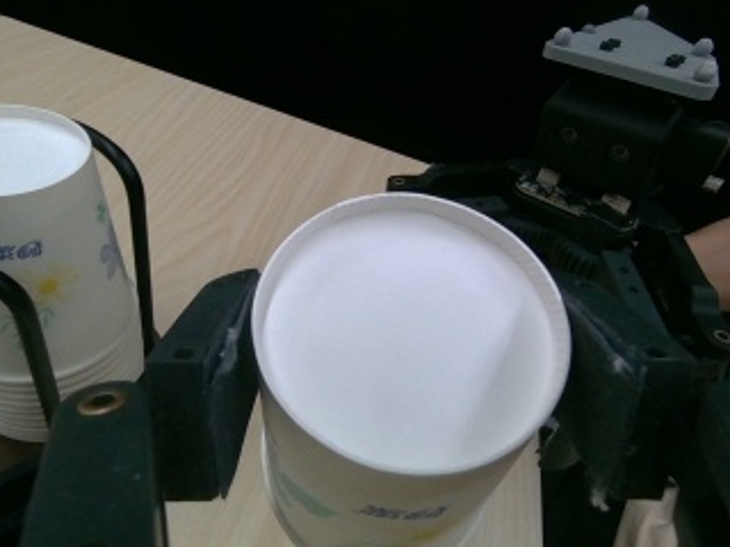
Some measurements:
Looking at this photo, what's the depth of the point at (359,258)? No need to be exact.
88 mm

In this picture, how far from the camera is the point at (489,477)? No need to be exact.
76 mm

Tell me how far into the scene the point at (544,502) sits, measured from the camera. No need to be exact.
328 mm

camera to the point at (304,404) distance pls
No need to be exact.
75 mm

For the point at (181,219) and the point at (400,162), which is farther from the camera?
the point at (400,162)

